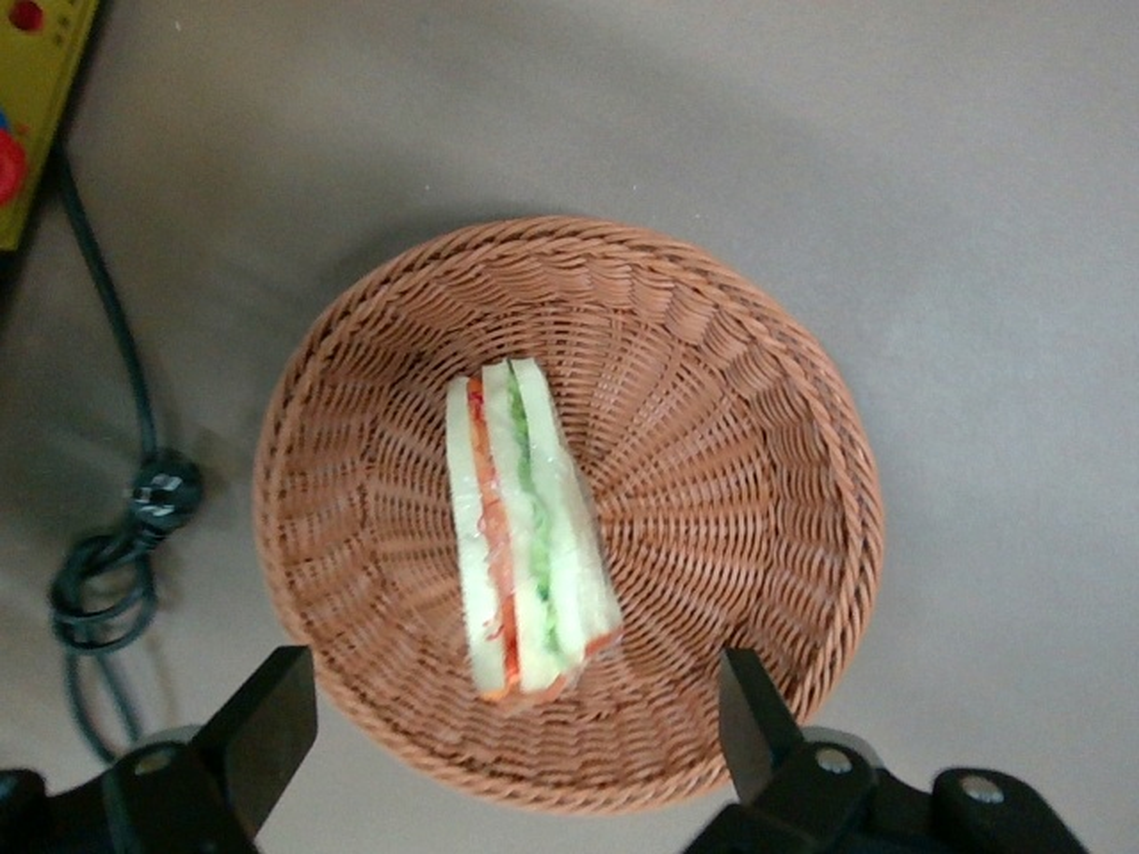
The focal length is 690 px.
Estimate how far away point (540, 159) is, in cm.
33.5
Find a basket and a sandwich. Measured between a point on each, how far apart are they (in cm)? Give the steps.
Basket: pixel (748, 481), depth ~ 34.0 cm
Sandwich: pixel (520, 534), depth ~ 27.6 cm
Offset across the image ~ 10.8 cm
Depth offset = 34.0 - 27.6 = 6.4 cm
Straight-line distance = sqrt(offset across the image**2 + depth offset**2) = sqrt(10.8**2 + 6.4**2) = 12.6 cm
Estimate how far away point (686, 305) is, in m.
0.301
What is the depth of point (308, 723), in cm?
14.3
